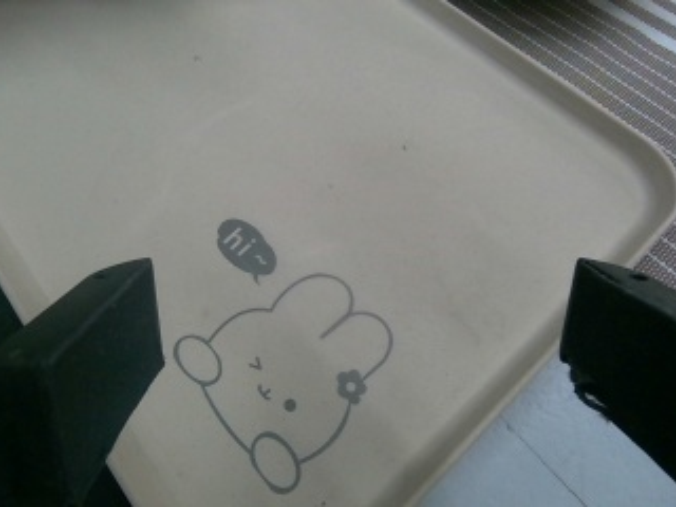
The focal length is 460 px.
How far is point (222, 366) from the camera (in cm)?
17.5
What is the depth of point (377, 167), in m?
0.221
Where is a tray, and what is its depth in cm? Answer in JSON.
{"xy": [364, 182], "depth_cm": 21.7}
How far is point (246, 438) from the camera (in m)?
0.163
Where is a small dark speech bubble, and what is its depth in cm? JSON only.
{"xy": [241, 246], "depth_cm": 19.9}
